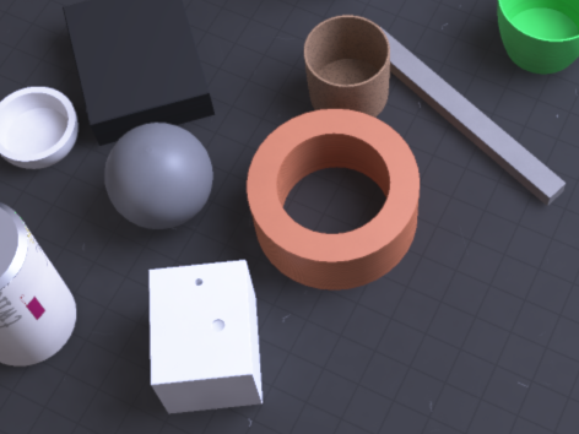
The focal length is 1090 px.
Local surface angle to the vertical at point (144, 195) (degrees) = 41
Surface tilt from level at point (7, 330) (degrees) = 90
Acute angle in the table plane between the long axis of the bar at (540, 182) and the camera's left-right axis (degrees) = 48
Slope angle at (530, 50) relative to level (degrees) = 83
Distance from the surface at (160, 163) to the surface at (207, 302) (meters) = 0.100
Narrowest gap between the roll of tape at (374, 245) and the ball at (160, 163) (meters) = 0.027
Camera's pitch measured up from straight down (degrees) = 26
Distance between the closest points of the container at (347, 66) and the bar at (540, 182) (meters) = 0.006
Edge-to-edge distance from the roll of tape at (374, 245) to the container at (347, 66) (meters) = 0.014
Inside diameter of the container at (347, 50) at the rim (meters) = 0.058
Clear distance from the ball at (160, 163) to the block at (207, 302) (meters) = 0.044
